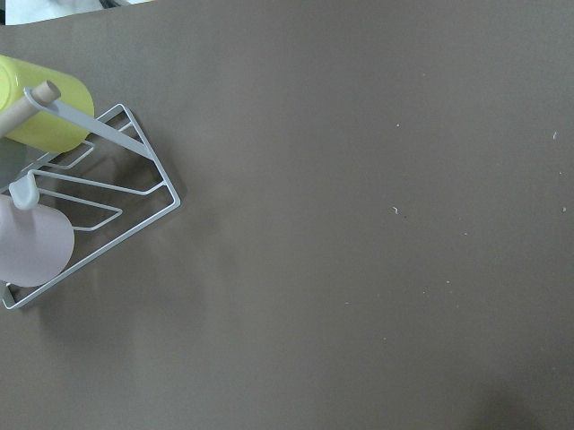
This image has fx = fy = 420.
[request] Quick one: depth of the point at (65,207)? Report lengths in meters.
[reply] Approximately 0.470 m.
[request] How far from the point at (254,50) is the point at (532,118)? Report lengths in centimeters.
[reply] Approximately 29.1 cm.
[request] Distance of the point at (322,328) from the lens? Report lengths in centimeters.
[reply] Approximately 41.6 cm.
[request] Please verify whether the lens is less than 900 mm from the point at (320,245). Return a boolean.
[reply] True
